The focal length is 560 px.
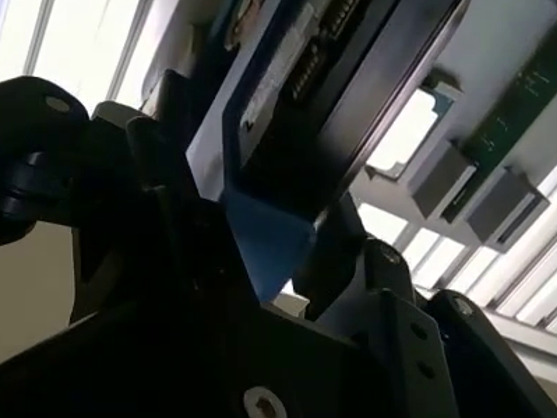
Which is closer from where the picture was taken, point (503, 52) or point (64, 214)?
point (64, 214)

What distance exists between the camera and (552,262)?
13.33 inches

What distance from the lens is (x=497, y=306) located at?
356mm

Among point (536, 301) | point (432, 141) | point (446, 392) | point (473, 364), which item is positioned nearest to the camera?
point (446, 392)

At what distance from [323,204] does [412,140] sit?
0.161 m

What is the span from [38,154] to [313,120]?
4.9 cm

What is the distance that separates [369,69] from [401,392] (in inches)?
2.05

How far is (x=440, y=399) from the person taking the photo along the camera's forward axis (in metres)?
0.085

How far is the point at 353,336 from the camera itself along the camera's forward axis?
0.102 meters

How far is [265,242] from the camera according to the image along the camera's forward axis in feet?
0.366

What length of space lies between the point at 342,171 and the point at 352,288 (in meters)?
0.024

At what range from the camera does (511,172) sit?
0.935 feet

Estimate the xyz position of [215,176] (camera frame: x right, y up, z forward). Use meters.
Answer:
(-0.014, 0.007, 0.117)

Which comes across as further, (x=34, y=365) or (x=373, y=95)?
(x=373, y=95)

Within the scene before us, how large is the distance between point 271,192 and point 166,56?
0.150 m

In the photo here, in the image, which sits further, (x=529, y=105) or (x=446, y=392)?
(x=529, y=105)

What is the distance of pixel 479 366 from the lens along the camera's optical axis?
0.352ft

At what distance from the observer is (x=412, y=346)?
0.305ft

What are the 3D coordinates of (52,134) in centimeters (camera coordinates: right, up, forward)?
(-4.1, 1.3, 9.5)

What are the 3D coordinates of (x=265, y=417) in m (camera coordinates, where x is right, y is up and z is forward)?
(-0.002, -0.024, 0.067)

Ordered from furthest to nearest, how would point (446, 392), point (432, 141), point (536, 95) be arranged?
point (432, 141) → point (536, 95) → point (446, 392)

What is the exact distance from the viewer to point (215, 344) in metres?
0.072
